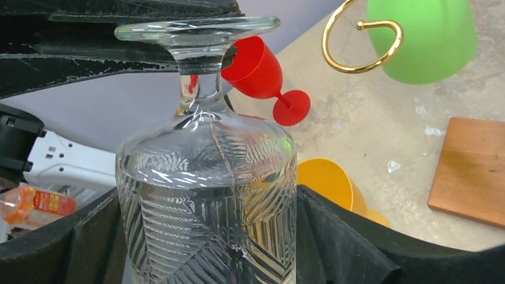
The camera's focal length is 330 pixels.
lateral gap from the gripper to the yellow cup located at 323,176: right by 11.7 centimetres
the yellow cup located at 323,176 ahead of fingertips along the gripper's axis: 13.0 centimetres
